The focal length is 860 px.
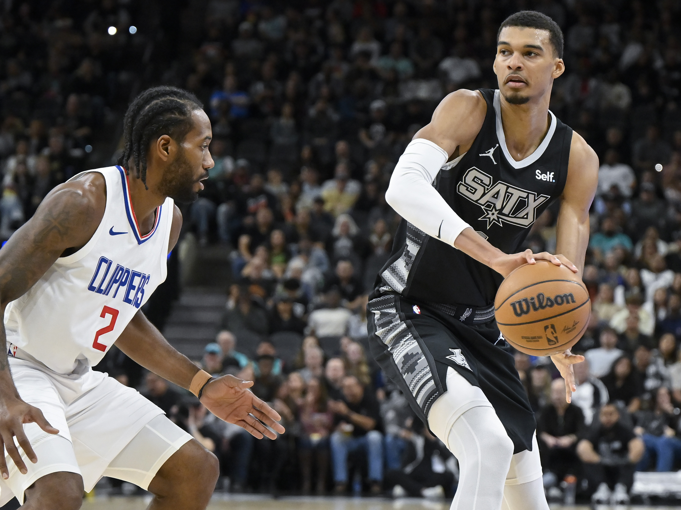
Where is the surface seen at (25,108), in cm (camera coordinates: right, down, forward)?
(-541, -252, 1468)

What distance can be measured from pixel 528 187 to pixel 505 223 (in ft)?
0.59

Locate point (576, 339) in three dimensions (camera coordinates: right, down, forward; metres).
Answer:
(0.92, 0.33, 3.35)

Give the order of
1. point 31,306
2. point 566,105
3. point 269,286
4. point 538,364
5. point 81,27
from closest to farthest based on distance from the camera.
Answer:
point 31,306, point 538,364, point 269,286, point 566,105, point 81,27

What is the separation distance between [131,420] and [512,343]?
1.54 meters

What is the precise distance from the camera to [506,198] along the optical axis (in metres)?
3.68

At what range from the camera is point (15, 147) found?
14036mm

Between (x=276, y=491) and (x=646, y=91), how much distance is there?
9.09 meters

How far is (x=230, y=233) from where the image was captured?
1272 cm

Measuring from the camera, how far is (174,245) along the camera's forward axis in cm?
385

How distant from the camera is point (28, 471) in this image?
9.59 feet

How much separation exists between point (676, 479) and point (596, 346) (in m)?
1.82

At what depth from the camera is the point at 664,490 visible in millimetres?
8470

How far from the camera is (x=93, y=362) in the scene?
349cm

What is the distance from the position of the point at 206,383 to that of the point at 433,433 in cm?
99

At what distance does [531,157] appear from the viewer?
3745 millimetres

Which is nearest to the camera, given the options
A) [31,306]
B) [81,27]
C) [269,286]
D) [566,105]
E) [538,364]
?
[31,306]

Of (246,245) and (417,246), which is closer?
(417,246)

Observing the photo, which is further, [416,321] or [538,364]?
[538,364]

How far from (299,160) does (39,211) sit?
10864mm

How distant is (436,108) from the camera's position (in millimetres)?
3601

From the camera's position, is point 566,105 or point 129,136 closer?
point 129,136

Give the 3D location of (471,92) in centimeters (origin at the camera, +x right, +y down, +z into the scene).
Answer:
(56, -70, 369)
